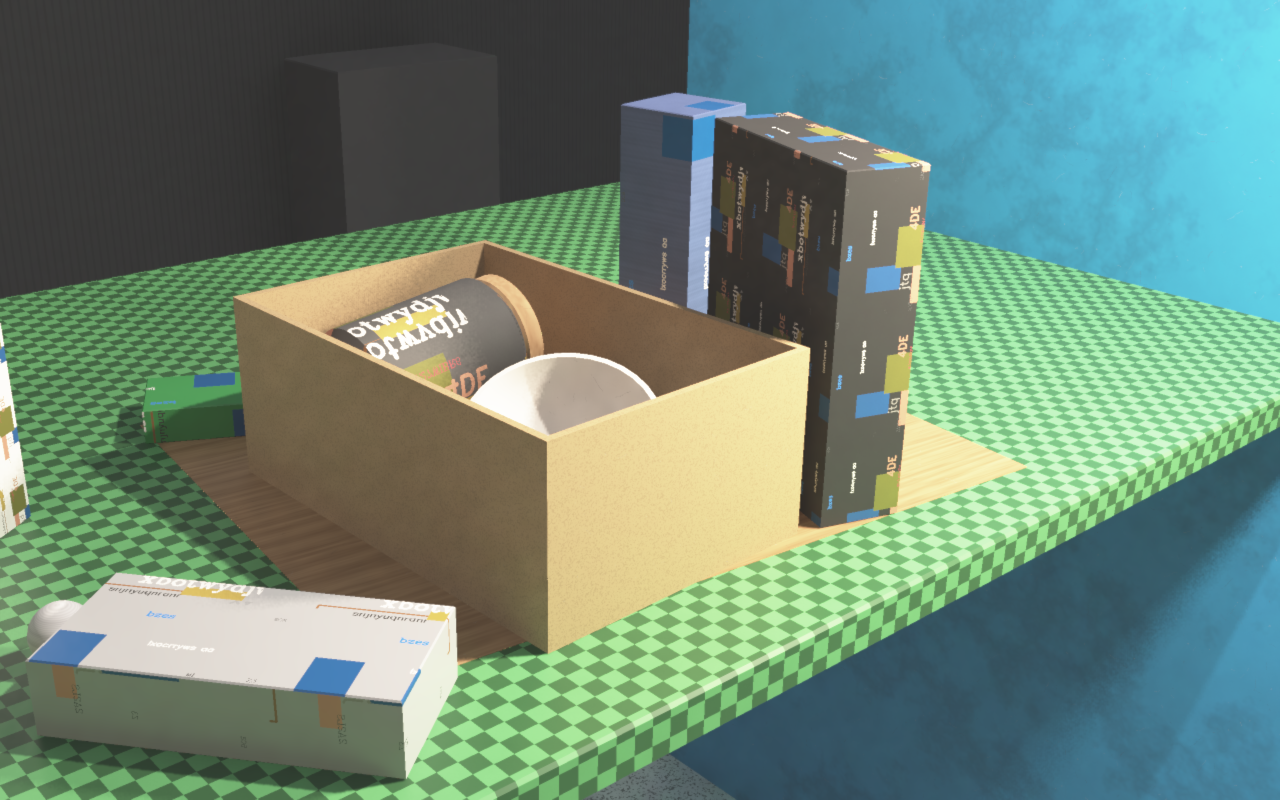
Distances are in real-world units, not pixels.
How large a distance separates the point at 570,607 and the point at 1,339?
0.373m

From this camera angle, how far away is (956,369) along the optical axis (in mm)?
1135

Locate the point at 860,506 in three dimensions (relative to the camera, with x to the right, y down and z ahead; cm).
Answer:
(13.6, 6.6, 87.9)

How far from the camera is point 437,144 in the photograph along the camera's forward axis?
3.851 m

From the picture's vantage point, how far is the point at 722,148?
92.1 centimetres

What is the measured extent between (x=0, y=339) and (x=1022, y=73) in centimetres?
98.0

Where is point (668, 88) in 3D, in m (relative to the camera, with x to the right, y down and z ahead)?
(0.102, -1.120, 5.114)

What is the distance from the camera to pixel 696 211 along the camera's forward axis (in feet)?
3.624

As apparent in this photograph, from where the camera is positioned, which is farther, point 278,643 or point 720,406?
point 720,406

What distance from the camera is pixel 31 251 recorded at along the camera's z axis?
3.350 metres

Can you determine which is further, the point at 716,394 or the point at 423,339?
the point at 423,339

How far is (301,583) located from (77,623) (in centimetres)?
14.5

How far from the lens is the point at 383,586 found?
797 mm

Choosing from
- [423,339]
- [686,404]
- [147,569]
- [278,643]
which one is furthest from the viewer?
[423,339]

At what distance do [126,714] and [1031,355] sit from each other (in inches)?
30.77

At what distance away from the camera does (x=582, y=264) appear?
1.384m

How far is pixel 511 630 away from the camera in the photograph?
0.755m

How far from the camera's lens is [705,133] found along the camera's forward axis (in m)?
1.088

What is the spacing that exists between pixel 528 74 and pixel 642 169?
11.598 feet

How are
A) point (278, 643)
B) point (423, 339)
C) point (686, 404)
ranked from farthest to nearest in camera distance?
point (423, 339)
point (686, 404)
point (278, 643)

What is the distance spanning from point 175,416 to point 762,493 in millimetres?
414

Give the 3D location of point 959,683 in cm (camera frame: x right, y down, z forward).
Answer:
(37.0, 32.8, 164.6)

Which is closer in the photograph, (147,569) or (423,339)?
(147,569)
